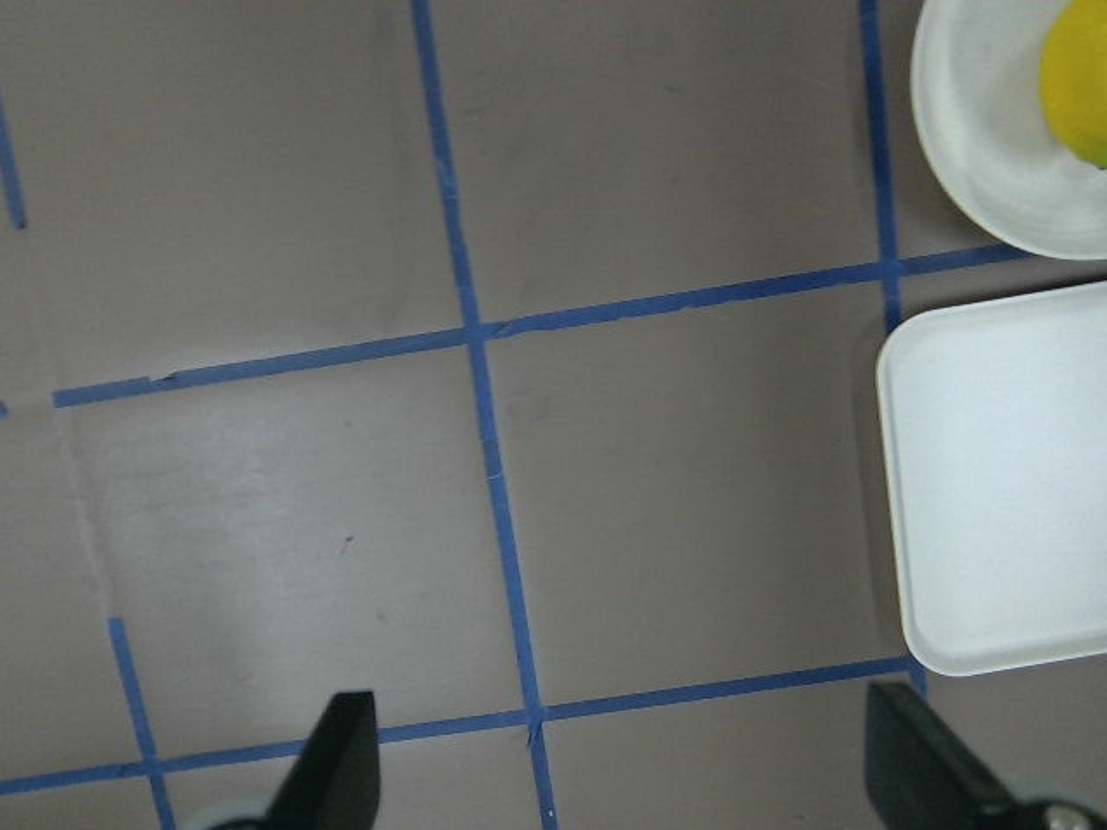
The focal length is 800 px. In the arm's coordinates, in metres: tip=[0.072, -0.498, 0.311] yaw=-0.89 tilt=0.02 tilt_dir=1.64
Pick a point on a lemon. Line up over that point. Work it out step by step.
Lemon: pixel (1075, 56)
Going straight down, the gripper lands at: (586, 458)
Error right in the picture ≈ 0.242 m
Error up in the picture ≈ 0.203 m
Picture right, in the arm's axes = (cos(yaw), sin(yaw)) = (cos(-0.89), sin(-0.89)) = (0.629, -0.777)
Picture up, in the arm's axes = (-sin(yaw), cos(yaw)) = (0.777, 0.629)
Move = error right × picture right + error up × picture up = 0.242 × (0.629, -0.777) + 0.203 × (0.777, 0.629) = (0.310, -0.060) m
Goal = tip + move = (0.072, -0.498) + (0.310, -0.060) = (0.382, -0.558) m
Length of the move = √(0.310² + (-0.060)²) = 0.316 m
Lined up already (within 0.02 m)? 0.316 ≥ 0.02, so no
